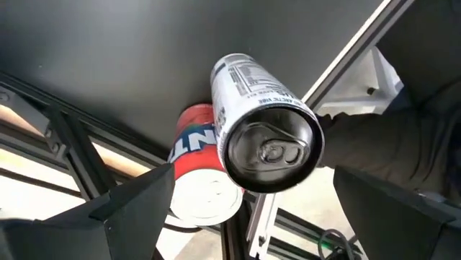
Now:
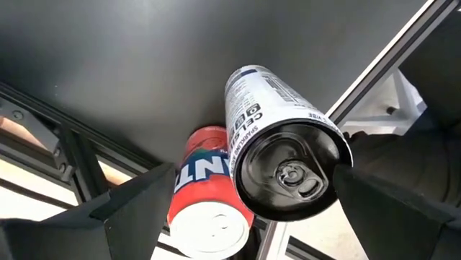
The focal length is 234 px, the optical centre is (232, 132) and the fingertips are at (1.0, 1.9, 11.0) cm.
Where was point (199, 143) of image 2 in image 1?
[191, 119]
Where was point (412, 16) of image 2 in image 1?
[381, 2]
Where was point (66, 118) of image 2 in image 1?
[55, 100]
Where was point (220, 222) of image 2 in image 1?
[214, 188]
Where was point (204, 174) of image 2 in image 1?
[198, 145]
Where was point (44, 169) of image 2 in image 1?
[37, 153]
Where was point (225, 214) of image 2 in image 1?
[220, 180]
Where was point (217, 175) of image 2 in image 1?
[210, 145]
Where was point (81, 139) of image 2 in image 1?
[72, 120]
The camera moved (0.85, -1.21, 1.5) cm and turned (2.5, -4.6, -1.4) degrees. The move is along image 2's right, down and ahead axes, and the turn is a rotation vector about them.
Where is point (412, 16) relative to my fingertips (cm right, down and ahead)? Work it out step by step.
Same point in image 1: (381, 2)
Lens distortion: small
Without the rotation = (381, 2) rotated by (-2.5, 4.6, 1.4) degrees = (408, 12)
Disparity in x = 408 - 412 = -4 px, too small to triangulate
Estimated depth: about 23.0 cm
Right of the camera: about 17.9 cm
Down from the camera: about -11.6 cm
Offset = (right, down, depth) - fingertips = (17.9, -11.6, 23.0) - (1.0, 1.9, 11.0) = (16.9, -13.5, 12.0) cm
Between the fingers? no
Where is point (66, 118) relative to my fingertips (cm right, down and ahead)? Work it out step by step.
Same point in image 1: (55, 100)
Lens distortion: small
Without the rotation = (55, 100) rotated by (-2.5, 4.6, 1.4) degrees = (84, 108)
Disparity in x = 84 - 66 = 18 px
Pixels from centre = 84 - 232 = -148 px
Depth = (focal length * move right - pixels from centre * move ahead) / disparity = (234 * 0.85 - (-148) * 1.5) / 18 = (198.9 - (-222)) / 18 = 420.9 / 18 = 23.4 cm
Right of the camera: about -16.8 cm
Down from the camera: about -1.5 cm
Offset = (right, down, depth) - fingertips = (-16.8, -1.5, 23.4) - (1.0, 1.9, 11.0) = (-17.8, -3.4, 12.4) cm
Between the fingers? no
